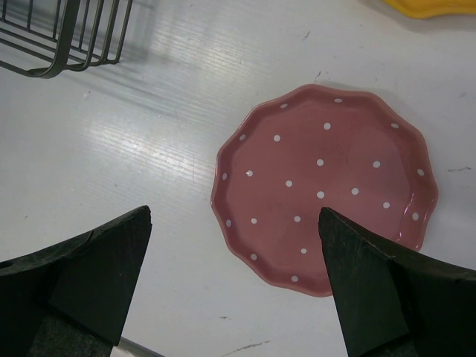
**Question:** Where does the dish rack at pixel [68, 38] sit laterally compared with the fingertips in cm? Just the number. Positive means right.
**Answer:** -11

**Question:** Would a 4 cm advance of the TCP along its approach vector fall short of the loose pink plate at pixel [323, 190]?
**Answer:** Yes

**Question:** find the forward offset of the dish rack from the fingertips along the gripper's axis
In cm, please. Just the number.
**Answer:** 11

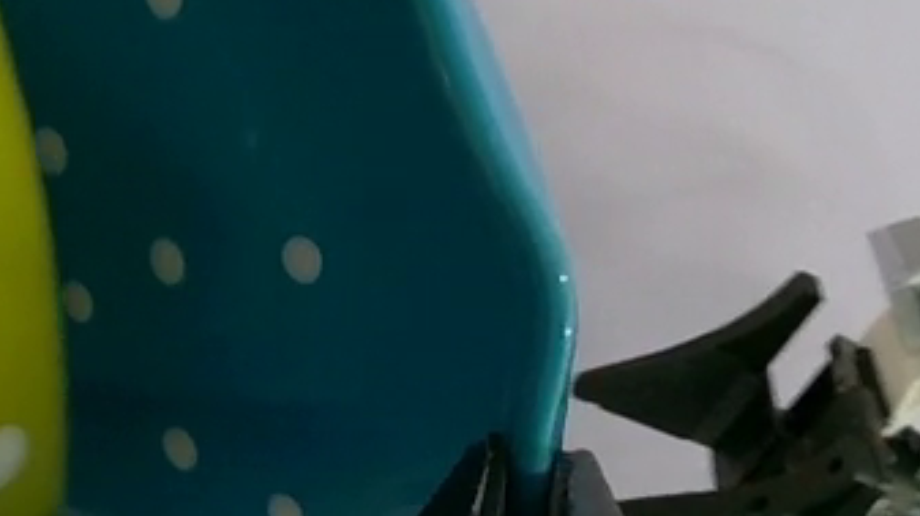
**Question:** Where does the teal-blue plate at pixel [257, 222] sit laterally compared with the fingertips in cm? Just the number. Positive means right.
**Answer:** -5

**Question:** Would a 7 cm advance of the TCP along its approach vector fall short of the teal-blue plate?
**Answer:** No

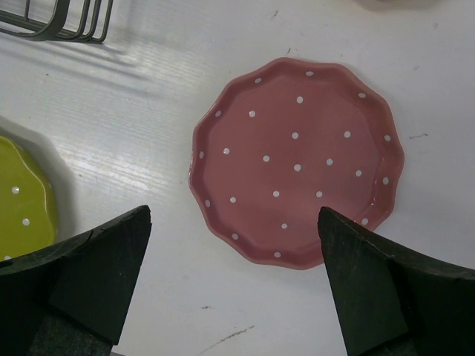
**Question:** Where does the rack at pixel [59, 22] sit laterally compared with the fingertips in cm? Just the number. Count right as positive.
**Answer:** -11

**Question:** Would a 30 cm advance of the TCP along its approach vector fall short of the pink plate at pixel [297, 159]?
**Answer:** No

